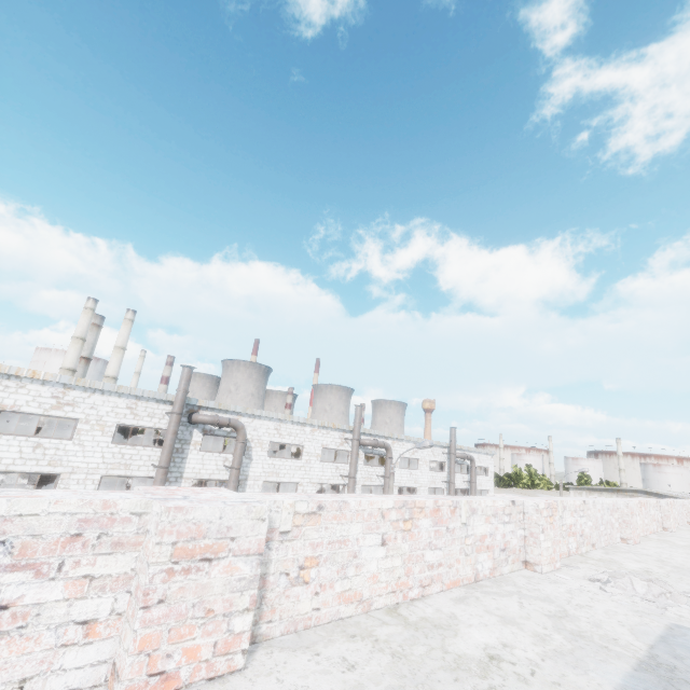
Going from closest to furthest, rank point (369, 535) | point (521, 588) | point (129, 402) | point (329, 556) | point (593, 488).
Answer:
point (329, 556) → point (369, 535) → point (521, 588) → point (129, 402) → point (593, 488)

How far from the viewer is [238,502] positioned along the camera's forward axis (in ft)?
6.68

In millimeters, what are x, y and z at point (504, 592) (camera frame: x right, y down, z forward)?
(1578, 2456, 3424)

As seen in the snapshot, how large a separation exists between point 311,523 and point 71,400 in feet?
64.2

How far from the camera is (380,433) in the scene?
98.3 ft

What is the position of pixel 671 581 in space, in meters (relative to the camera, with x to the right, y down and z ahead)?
(4.28, 3.11, 4.53)

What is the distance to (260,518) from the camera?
79.0 inches

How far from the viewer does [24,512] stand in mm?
1521

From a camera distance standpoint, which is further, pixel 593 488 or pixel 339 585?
pixel 593 488

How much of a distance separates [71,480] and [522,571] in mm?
19825

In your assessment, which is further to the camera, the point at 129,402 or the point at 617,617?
the point at 129,402

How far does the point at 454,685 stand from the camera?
6.24ft

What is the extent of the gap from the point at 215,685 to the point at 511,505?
3.83m

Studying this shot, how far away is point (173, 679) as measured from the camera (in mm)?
1616

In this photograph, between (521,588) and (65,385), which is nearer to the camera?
(521,588)

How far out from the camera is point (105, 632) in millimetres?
1636

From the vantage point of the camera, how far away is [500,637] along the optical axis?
8.19ft

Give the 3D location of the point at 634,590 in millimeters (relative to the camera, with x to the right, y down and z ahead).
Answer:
(3235, 2741, 3855)

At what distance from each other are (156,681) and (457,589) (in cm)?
279

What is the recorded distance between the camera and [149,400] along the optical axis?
62.5ft

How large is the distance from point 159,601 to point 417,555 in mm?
2236

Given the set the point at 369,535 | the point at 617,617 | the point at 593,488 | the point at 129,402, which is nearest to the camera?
the point at 369,535

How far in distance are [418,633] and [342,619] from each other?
54 centimetres
